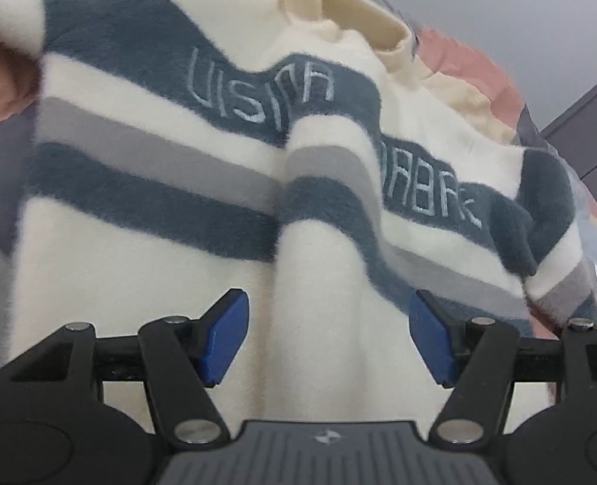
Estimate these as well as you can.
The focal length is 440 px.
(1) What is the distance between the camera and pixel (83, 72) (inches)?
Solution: 8.5 inches
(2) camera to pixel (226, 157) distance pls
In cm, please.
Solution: 25.5 centimetres
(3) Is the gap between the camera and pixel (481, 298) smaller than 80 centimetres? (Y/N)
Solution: Y
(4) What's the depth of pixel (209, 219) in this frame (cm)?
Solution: 22.6 centimetres
